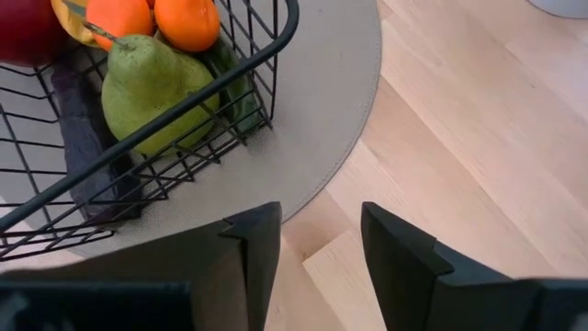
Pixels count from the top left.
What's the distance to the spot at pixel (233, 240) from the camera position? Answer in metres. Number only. 0.069
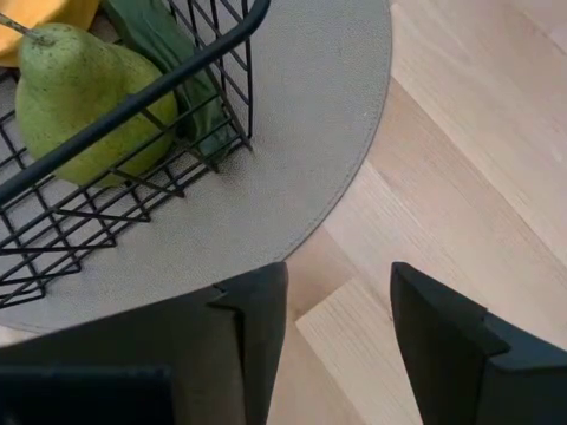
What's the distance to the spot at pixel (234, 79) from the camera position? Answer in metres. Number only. 0.261
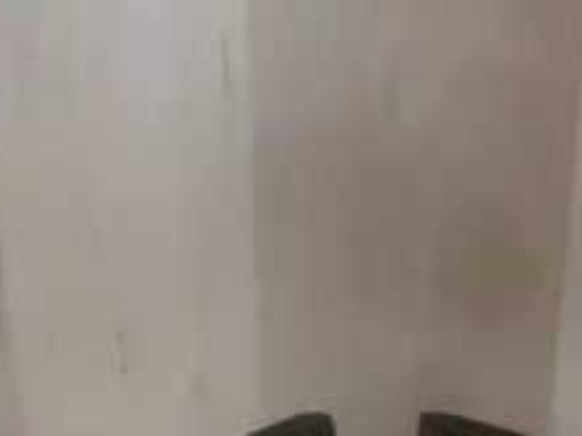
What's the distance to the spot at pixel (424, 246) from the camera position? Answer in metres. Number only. 0.121
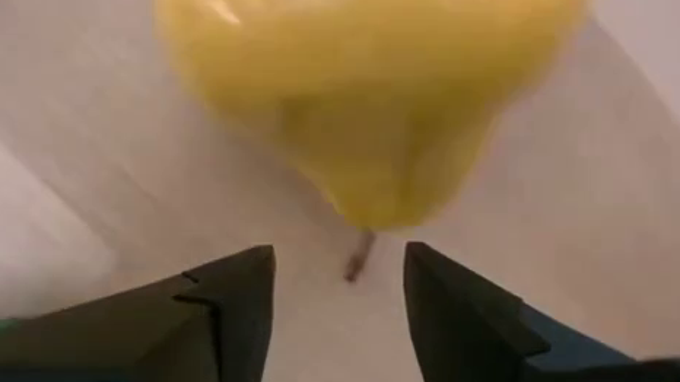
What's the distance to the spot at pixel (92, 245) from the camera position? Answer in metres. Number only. 0.129
